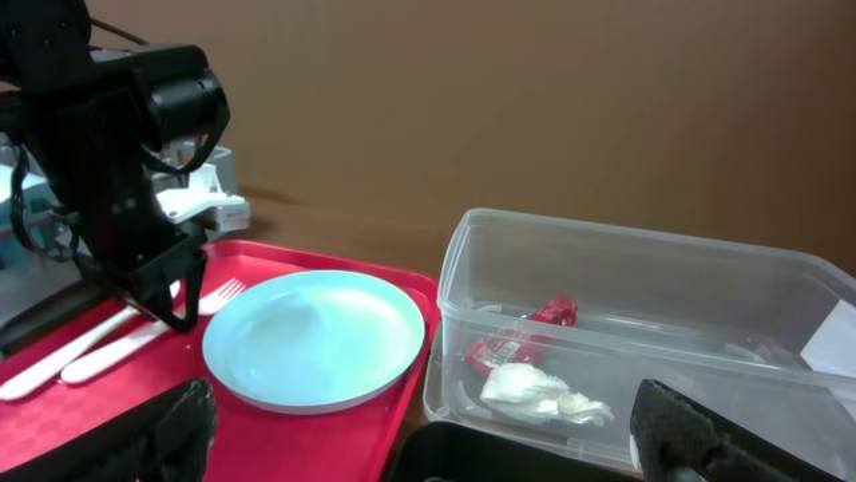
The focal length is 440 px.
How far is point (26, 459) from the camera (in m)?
0.270
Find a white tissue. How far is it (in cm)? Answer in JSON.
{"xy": [524, 394], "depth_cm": 29.5}
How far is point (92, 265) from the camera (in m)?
0.314
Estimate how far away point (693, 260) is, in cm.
39.6
